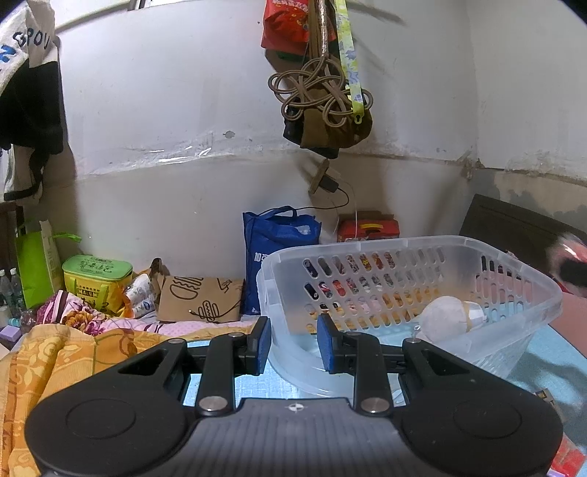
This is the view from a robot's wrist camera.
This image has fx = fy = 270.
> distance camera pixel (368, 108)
Approximately 26.6 inches.
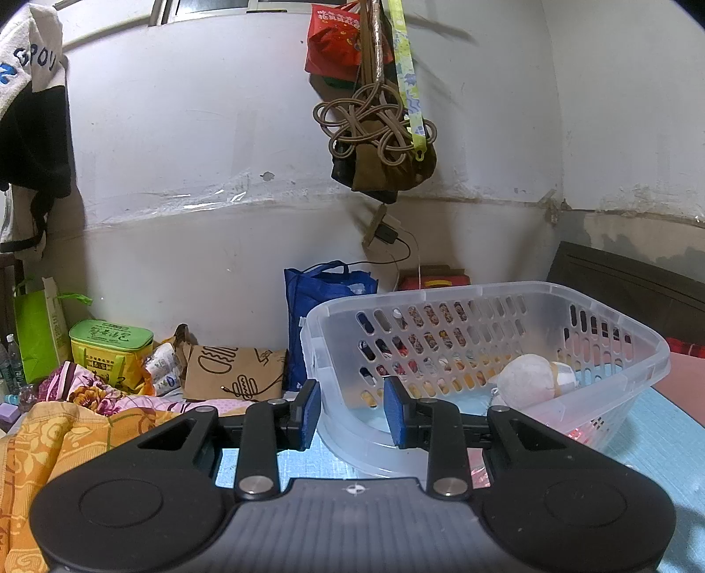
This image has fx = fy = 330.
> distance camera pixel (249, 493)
Approximately 2.4 inches.
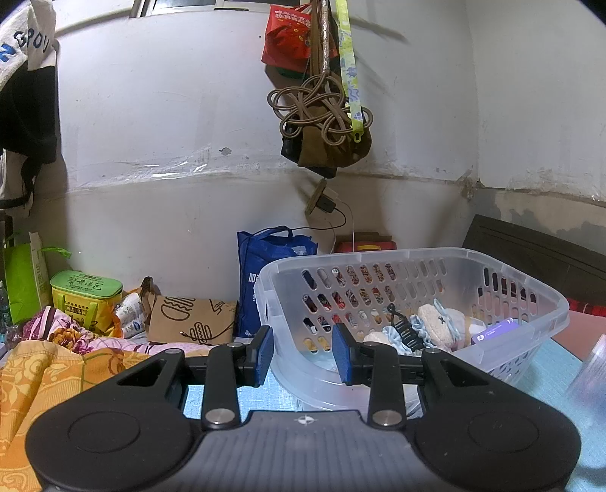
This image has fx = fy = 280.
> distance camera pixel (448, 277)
Approximately 12.9 inches.
